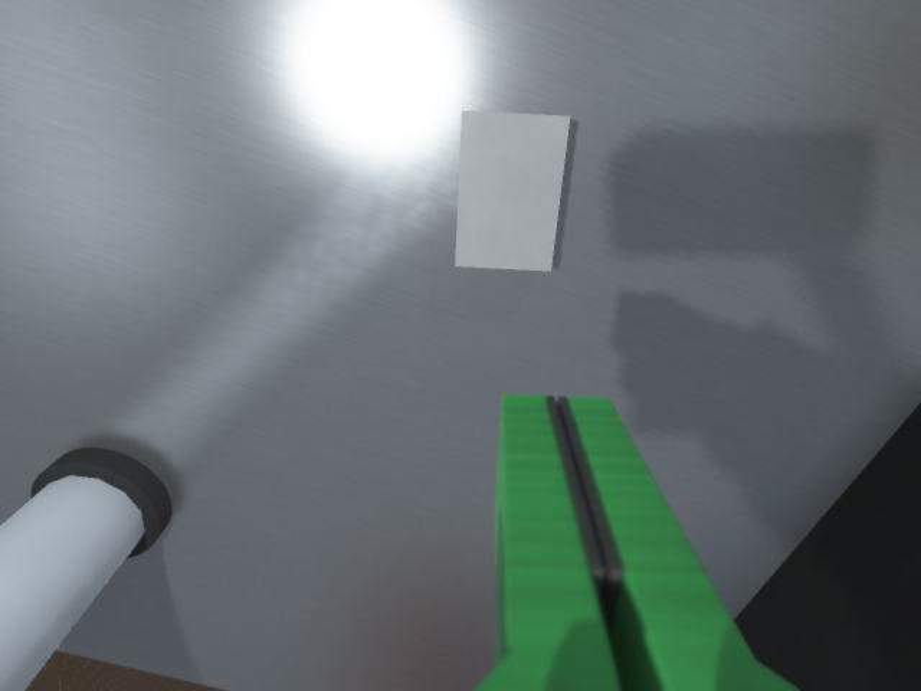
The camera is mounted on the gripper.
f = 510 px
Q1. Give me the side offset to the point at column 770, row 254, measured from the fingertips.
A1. 155 mm to the right, approximately.

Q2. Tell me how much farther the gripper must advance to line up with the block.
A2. 182 mm along the approach axis.

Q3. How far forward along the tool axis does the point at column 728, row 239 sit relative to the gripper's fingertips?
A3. About 208 mm.

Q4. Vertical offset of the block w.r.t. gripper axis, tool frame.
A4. A correction of 22 mm up.

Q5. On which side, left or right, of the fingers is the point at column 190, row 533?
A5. Confirmed: left.

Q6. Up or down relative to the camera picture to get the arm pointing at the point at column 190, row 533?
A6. Down, in the camera frame.

